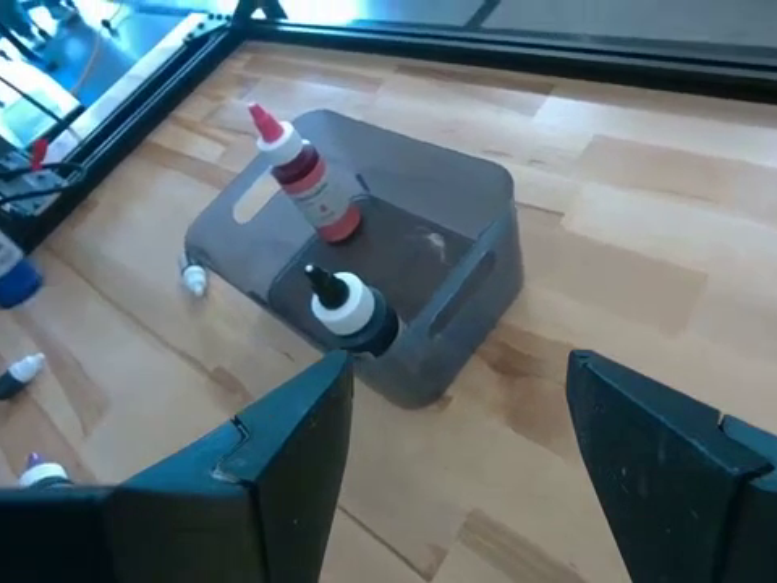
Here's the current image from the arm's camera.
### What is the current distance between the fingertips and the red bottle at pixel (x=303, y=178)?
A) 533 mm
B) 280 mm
B)

